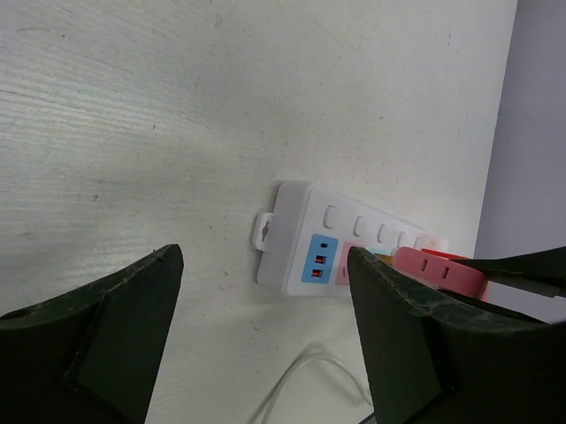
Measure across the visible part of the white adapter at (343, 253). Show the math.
Actual span ≈ 7.9 cm
Edges: (325, 296), (364, 204)
Span in pixels = √((364 − 325)² + (296 − 204)²) = 100 px
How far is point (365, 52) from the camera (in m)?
0.301
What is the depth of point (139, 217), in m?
0.180
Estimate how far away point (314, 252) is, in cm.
24.0
